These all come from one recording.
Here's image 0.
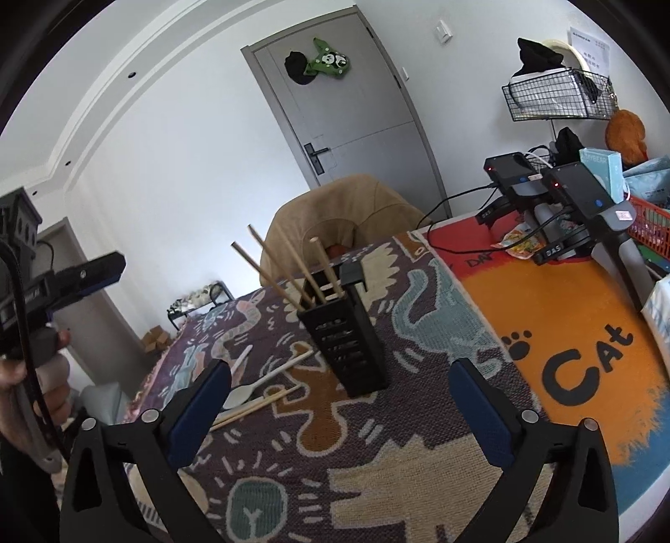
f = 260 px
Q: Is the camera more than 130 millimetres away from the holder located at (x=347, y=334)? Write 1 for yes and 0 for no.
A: 1
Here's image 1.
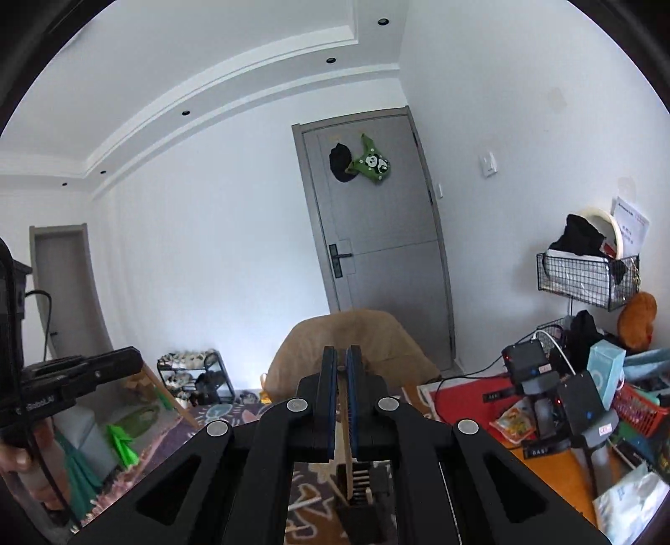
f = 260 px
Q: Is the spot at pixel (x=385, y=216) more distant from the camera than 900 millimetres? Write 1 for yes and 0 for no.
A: 1
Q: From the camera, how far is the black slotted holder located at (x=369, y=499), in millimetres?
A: Roughly 205 millimetres from the viewpoint.
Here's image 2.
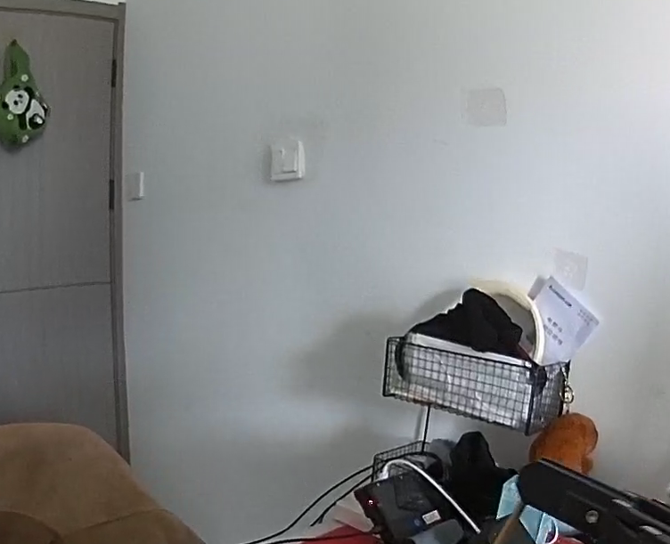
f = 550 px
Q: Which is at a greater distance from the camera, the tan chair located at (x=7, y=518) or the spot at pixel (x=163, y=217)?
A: The spot at pixel (x=163, y=217) is deeper.
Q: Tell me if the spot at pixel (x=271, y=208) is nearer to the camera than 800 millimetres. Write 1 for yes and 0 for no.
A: 0
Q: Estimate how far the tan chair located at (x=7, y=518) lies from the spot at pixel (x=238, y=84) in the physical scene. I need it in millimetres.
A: I'd say 1129 millimetres.
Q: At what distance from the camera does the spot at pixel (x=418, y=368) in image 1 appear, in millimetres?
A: Around 671 millimetres.
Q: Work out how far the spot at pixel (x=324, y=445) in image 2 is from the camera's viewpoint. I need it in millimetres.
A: Approximately 1153 millimetres.
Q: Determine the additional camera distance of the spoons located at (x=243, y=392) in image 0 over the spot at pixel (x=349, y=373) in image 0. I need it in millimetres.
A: Depth difference is 81 millimetres.
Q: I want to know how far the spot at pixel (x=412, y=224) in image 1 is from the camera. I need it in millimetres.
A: 1717 millimetres, roughly.
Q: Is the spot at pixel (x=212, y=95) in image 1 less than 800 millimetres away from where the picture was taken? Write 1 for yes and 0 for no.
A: 0
